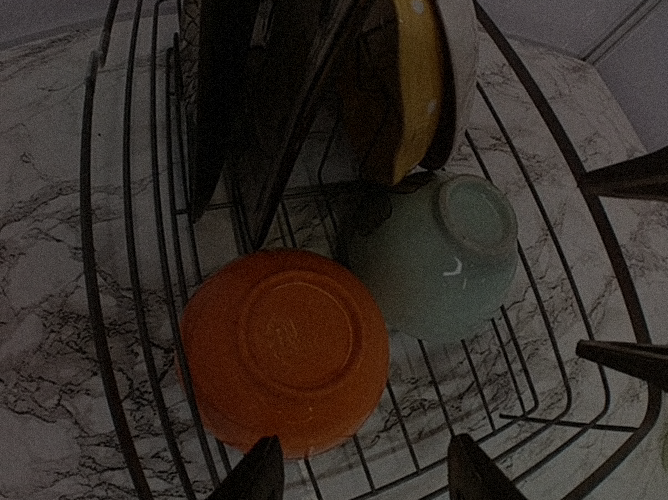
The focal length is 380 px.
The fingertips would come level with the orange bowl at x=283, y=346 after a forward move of 5.9cm.
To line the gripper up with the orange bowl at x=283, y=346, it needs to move 3.4cm left.
